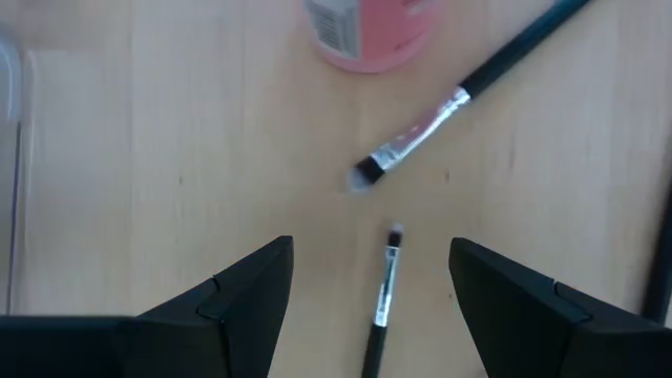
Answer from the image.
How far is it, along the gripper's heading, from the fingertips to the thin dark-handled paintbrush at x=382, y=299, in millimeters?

Still 11 mm.

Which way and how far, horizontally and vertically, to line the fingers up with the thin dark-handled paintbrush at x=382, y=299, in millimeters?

6 mm to the right and 27 mm down to line up with the thin dark-handled paintbrush at x=382, y=299.

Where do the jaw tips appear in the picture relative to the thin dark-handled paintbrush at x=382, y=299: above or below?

In the picture, the jaw tips are above the thin dark-handled paintbrush at x=382, y=299.

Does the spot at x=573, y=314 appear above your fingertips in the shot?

No.

